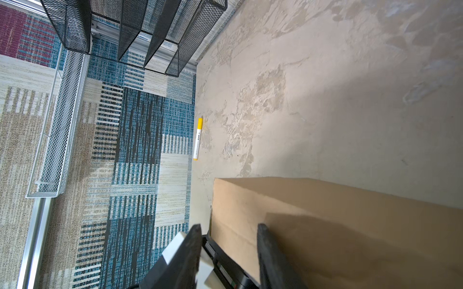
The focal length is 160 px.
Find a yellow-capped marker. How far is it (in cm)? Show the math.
Location: (200, 121)
Edges: (194, 160), (200, 118)
Size in pixels = sqrt((200 - 194)**2 + (160 - 118)**2) = 42 px
True size ~ 14.2 cm
Depth = focal length * true size / size in pixels = 160 * 14.2 / 42 = 54.1 cm
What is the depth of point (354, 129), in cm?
19.4
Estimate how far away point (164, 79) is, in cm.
67.6
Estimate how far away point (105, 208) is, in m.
0.528
